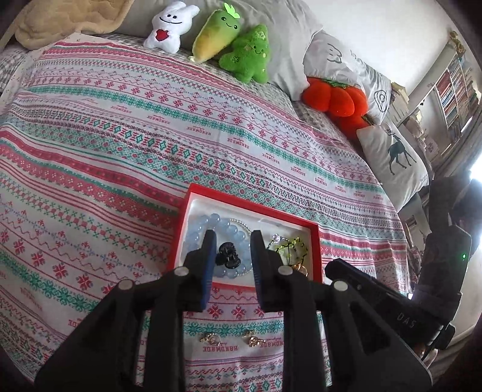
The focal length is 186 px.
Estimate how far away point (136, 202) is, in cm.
18.7
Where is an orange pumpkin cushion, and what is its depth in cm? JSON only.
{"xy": [334, 100], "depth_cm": 59.4}
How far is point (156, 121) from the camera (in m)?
0.262
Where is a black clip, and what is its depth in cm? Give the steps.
Location: (228, 256)
Endpoints: (226, 268), (232, 243)
Apparent span = sqrt((232 - 226)^2 + (268 - 243)^2) = 26 px
Physical span: about 2.4 cm
Depth = focal length * physical span / apparent span = 186 * 2.4 / 26 = 17.2 cm
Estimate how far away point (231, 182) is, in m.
0.254
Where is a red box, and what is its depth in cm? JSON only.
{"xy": [253, 208], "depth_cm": 20.6}
